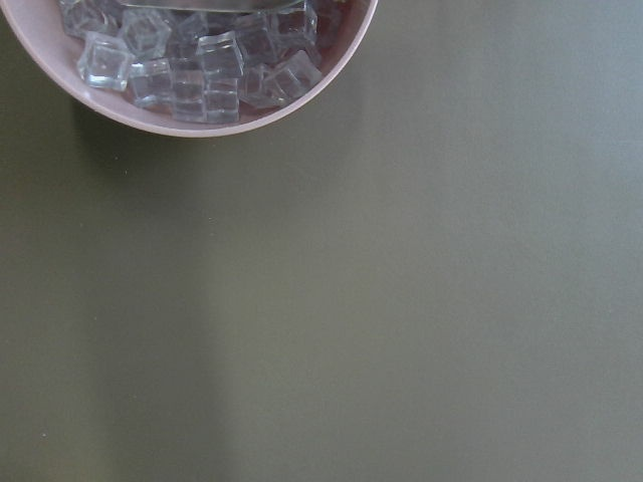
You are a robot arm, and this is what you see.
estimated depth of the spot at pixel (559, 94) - 35 cm
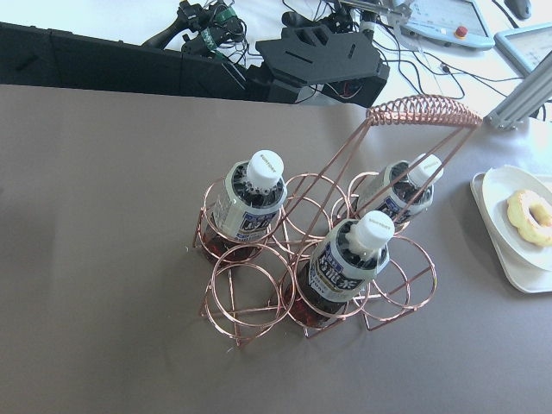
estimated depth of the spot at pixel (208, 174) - 59 cm
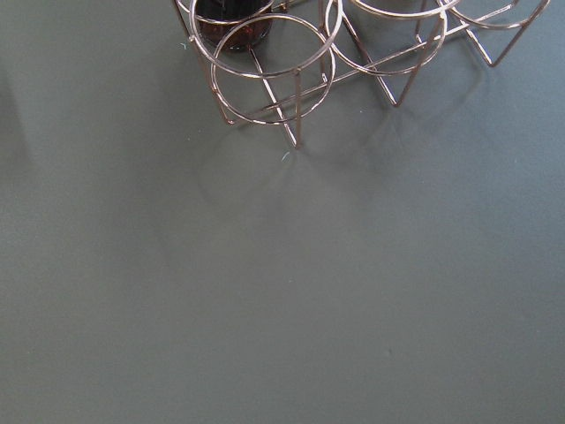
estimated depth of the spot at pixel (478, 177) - 33 cm
